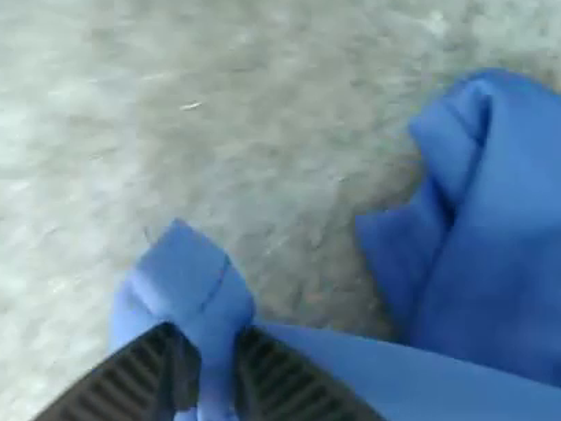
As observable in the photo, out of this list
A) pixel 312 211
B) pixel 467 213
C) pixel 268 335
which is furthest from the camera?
pixel 312 211

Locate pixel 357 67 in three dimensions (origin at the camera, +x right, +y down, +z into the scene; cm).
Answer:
(2.1, -3.9, 17.0)

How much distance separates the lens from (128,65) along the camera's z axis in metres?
0.168

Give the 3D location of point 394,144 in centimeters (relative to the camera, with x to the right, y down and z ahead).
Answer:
(3.2, -1.8, 17.6)

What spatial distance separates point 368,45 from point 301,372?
0.309 ft

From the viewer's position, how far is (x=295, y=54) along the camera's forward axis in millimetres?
169

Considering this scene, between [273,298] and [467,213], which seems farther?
[273,298]

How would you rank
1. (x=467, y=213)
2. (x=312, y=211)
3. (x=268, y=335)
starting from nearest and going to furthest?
(x=268, y=335), (x=467, y=213), (x=312, y=211)

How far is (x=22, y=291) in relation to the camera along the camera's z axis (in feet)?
0.606

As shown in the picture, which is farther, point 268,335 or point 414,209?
point 414,209

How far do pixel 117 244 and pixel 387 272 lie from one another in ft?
0.263

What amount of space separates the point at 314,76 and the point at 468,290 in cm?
7.0

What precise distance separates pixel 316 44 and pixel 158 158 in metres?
0.054

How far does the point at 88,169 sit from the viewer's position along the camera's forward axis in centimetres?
17.6

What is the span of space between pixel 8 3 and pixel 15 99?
2.5 cm

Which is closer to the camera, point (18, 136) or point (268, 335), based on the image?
point (268, 335)

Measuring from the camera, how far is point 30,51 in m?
0.167

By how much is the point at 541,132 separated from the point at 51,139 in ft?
0.425

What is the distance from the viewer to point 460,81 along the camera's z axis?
0.172 metres

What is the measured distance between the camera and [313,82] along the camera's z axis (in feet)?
0.562

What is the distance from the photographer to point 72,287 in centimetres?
18.5

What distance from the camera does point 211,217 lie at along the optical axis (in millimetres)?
180

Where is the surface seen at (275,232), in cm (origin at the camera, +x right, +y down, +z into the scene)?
(-0.2, 0.6, 18.2)
